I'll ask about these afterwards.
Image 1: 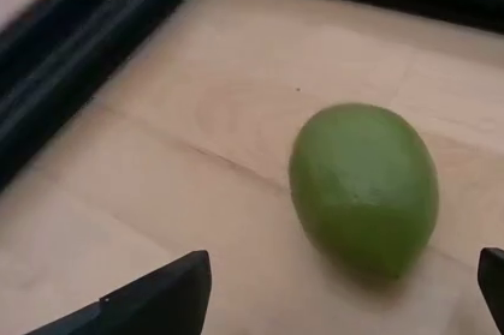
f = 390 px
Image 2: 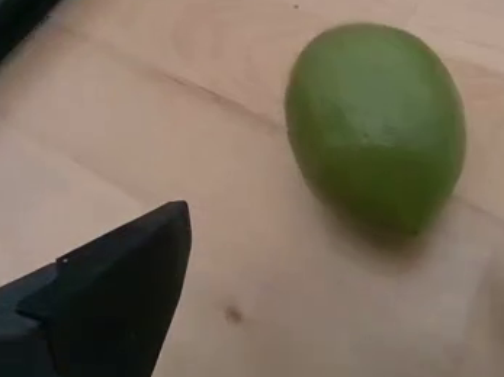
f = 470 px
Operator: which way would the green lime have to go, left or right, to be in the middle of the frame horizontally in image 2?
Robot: left
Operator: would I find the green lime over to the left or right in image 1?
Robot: right
